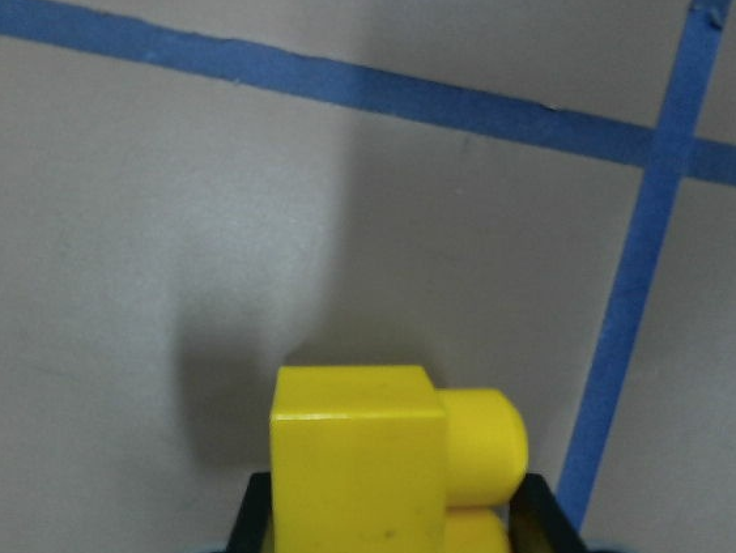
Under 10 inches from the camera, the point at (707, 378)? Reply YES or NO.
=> YES
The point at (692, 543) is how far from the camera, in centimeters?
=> Close to 19.0 centimeters.
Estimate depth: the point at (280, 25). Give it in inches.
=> Depth: 5.7 inches.
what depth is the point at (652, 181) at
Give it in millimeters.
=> About 161 millimeters from the camera.
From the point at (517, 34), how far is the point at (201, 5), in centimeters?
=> 7.6 centimeters
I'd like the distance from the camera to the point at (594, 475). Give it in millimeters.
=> Approximately 182 millimeters.
